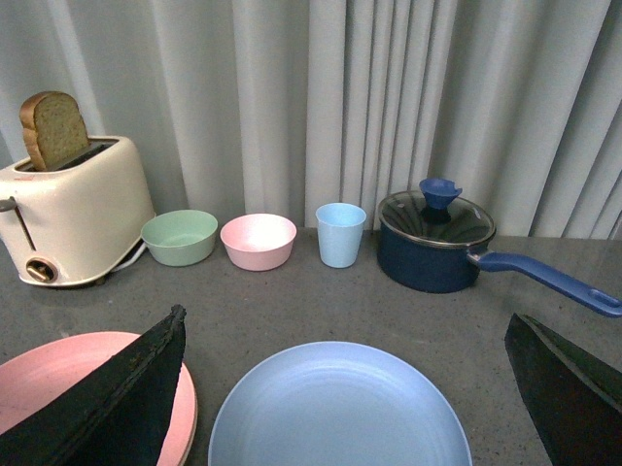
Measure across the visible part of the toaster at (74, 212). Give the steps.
True size ≈ 15.8 cm
Edge pixels: (60, 166), (96, 279)
Apparent size = √((96 - 60)² + (279 - 166)²) = 119 px
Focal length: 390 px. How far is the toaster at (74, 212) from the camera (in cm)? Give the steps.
Distance from the camera = focal length · true size / apparent size = 390 · 15.8 / 119 = 51.8 cm
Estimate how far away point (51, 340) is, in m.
0.462
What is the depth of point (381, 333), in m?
0.482
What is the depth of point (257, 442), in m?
0.351
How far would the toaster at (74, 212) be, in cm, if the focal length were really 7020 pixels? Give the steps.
Distance from the camera = focal length · true size / apparent size = 7020 · 15.8 / 119 = 932.1 cm
